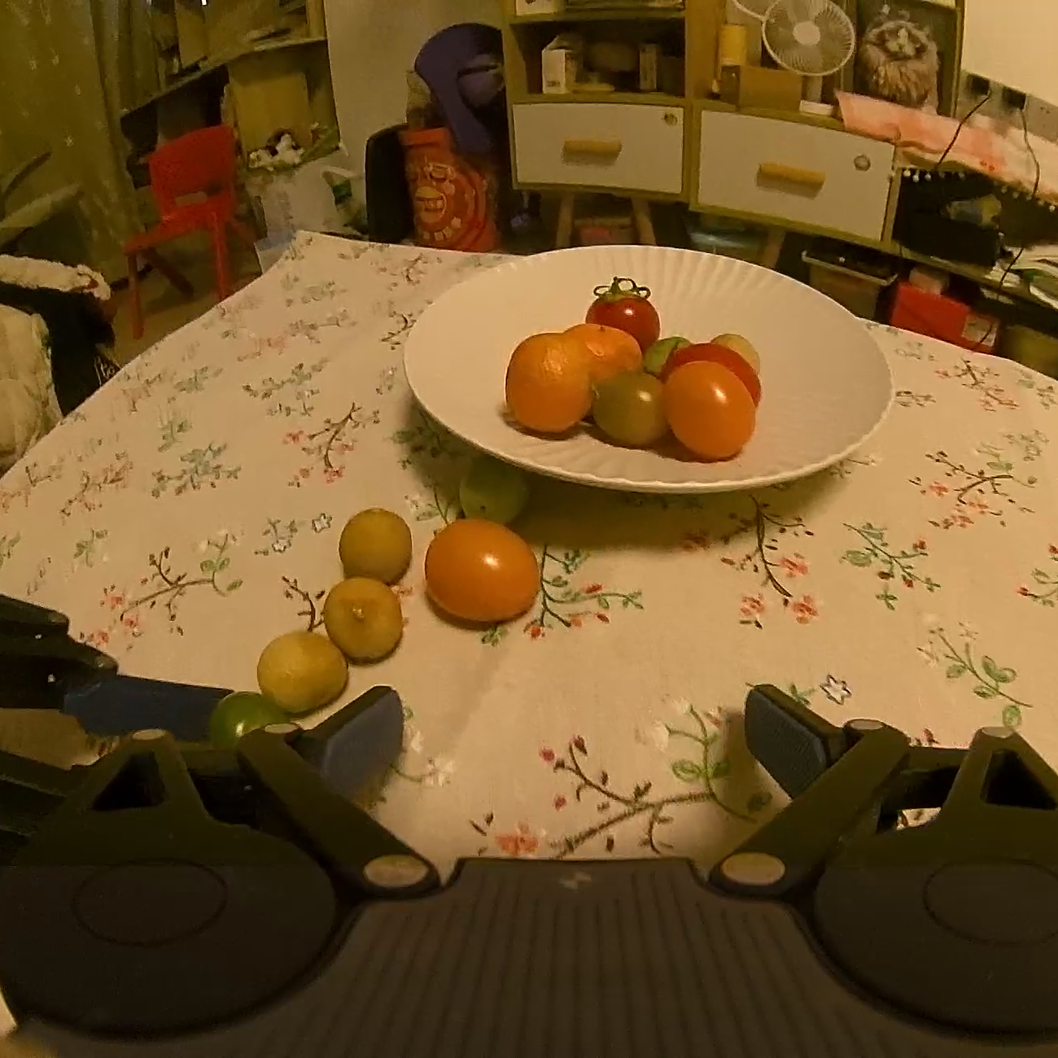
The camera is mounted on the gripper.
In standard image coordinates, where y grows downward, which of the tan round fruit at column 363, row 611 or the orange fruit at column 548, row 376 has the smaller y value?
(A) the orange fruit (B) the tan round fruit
(A) the orange fruit
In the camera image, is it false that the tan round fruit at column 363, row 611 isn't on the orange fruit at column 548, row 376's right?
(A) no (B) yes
(A) no
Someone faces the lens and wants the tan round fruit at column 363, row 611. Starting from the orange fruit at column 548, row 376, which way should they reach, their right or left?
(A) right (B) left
(A) right
